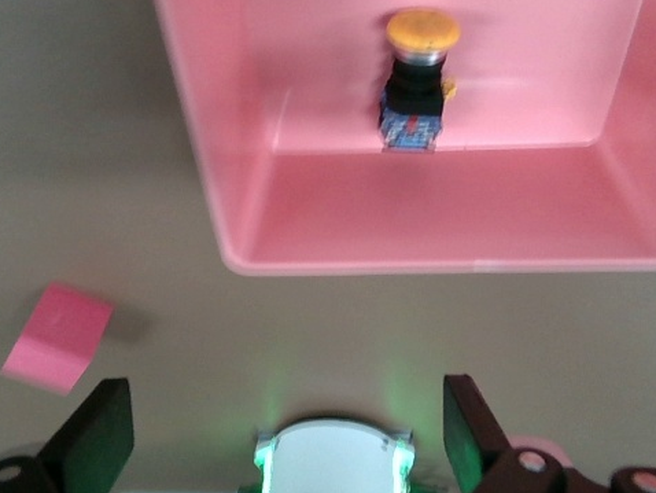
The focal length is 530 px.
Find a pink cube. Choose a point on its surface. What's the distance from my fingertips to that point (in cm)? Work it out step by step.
Where the fingertips would meet: pixel (287, 383), depth ≈ 16.4 cm
Pink cube: pixel (58, 334), depth ≈ 45.0 cm
Forward = object depth - fingertip depth = 45.0 - 16.4 = 28.6 cm
Right of the fingertips ≈ -21.5 cm
Down from the fingertips ≈ 6.3 cm
Total distance = √(forward² + right² + down²) = √(28.6² + (-21.5)² + 6.3²) = 36.3 cm
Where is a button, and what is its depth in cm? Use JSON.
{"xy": [419, 78], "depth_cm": 29.4}
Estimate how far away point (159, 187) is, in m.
0.394
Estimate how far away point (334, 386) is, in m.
0.558
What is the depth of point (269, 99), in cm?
34.2
